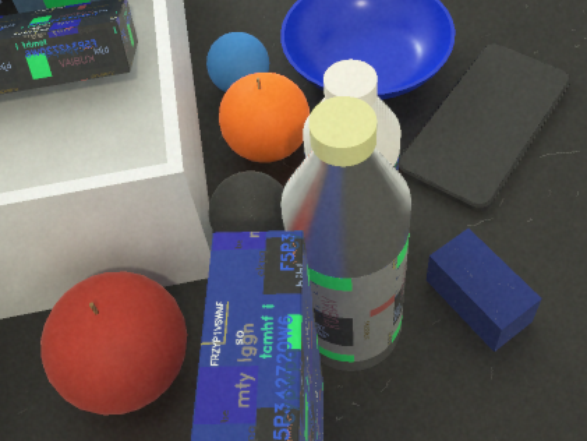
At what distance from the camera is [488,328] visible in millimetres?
456

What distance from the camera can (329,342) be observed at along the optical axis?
1.444 feet

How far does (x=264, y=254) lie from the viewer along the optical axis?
0.310m

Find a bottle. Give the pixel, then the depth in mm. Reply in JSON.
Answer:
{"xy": [350, 235], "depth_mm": 346}

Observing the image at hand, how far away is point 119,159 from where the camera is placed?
1.893 feet

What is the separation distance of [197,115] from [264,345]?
1.118 feet

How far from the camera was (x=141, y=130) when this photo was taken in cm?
59.2

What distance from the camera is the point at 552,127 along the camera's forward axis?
564 millimetres

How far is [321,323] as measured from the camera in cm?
42.2

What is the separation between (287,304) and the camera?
0.297 meters

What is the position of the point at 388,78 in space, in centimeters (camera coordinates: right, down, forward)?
(7.9, -11.7, 60.1)

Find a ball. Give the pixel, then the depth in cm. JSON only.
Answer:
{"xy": [247, 204], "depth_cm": 48.1}

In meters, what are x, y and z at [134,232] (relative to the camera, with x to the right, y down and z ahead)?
(-0.097, 0.007, 0.456)

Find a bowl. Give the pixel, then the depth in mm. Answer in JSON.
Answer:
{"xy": [370, 31], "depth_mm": 634}
